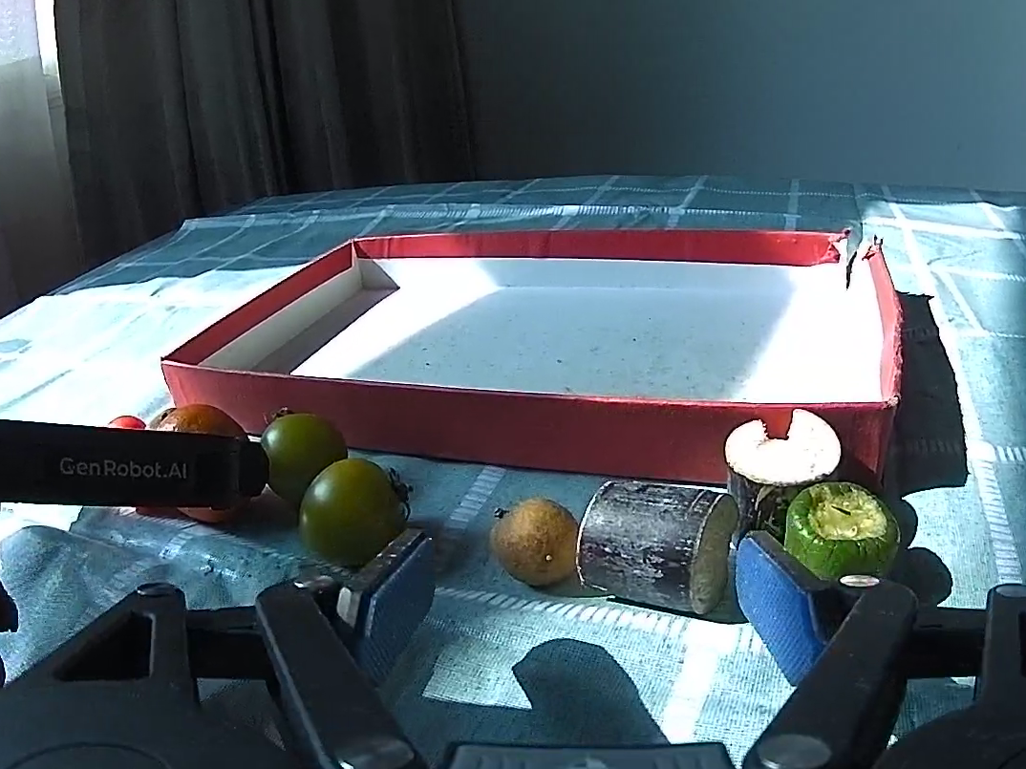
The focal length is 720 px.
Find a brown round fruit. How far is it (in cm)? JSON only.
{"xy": [532, 541], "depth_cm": 19.2}
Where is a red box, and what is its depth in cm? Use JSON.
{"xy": [547, 352], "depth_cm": 34.7}
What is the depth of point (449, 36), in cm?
136.4
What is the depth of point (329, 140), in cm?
114.1
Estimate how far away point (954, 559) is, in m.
0.19
